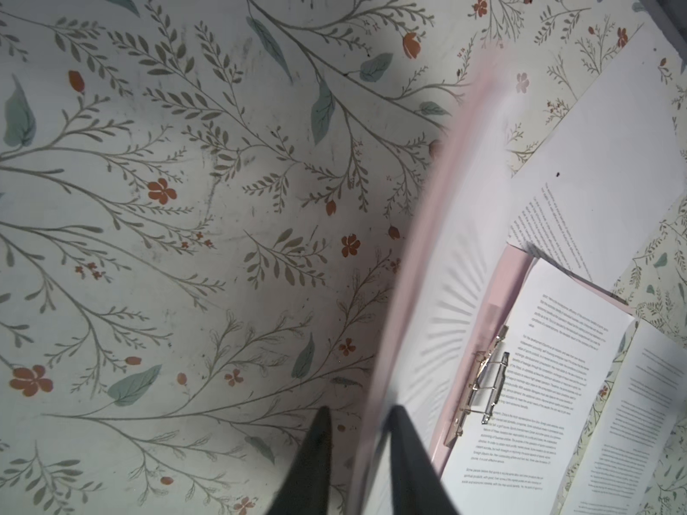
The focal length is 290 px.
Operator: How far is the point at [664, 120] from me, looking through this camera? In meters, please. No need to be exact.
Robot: 0.33 meters
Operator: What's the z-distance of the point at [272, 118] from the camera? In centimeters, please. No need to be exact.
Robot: 20 centimeters
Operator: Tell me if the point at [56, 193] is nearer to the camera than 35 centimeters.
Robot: Yes
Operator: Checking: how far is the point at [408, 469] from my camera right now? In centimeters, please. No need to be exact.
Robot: 7 centimeters
